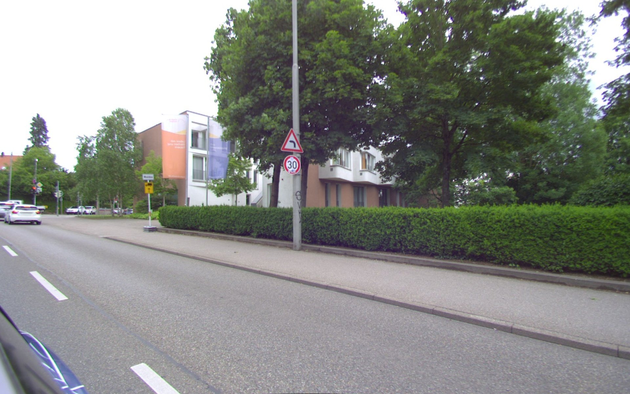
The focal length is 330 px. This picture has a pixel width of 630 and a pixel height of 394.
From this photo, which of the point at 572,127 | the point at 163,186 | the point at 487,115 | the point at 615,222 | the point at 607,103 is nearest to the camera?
the point at 615,222

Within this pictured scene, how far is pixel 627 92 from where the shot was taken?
26.8 ft

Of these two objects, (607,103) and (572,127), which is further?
(572,127)

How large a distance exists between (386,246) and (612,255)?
4.66 m

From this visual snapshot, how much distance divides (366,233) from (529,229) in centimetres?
399

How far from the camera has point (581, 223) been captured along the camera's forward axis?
619cm

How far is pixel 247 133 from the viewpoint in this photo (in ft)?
41.3

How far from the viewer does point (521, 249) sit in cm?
688

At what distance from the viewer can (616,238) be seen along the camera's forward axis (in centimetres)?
588

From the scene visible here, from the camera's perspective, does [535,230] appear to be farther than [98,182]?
No

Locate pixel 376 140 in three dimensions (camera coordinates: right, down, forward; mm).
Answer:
(2525, -2034, 12422)

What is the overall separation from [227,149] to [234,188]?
6.21 meters

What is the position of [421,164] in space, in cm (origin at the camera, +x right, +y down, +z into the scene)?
(437, -118, 1287)

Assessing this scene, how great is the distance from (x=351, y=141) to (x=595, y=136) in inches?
1039

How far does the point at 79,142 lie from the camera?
33348 millimetres

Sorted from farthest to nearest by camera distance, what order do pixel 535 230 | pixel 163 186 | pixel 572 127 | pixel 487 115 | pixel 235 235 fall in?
pixel 163 186, pixel 572 127, pixel 235 235, pixel 487 115, pixel 535 230

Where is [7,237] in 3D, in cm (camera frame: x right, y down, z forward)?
(-1280, 173, 1384)

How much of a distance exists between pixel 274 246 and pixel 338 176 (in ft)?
51.8

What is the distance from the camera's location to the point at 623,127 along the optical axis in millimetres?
38535

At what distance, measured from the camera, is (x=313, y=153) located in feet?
39.1

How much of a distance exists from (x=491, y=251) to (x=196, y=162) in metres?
30.1

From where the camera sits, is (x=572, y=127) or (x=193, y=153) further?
(x=193, y=153)

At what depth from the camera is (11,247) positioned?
35.4 ft
